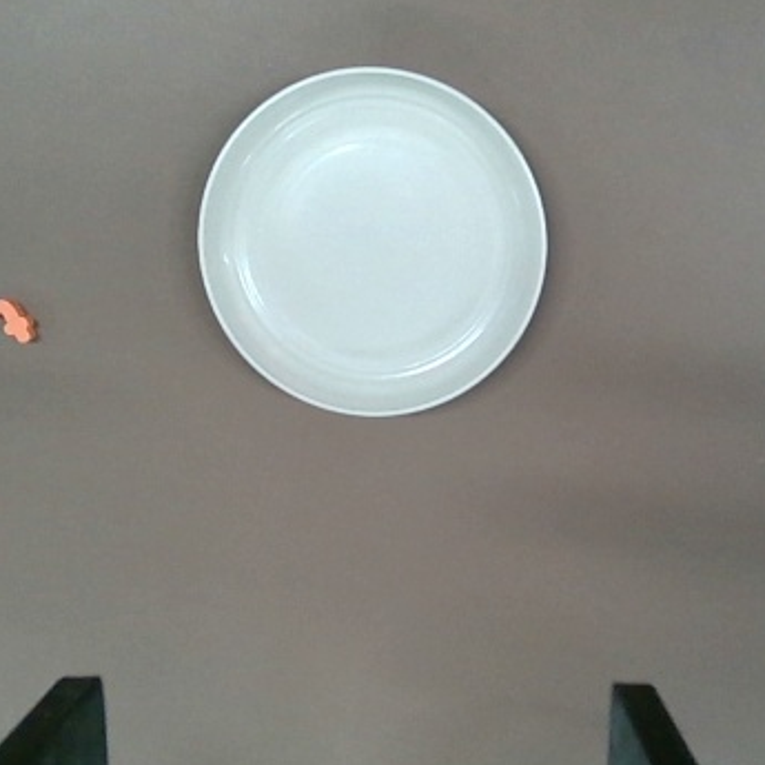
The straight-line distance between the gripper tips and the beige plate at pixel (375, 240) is 0.377 m.
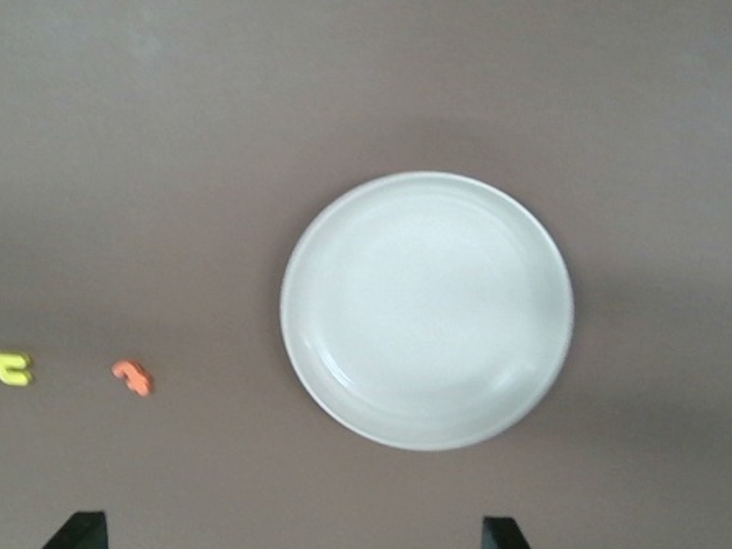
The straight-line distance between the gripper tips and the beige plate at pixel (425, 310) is 0.309 m.
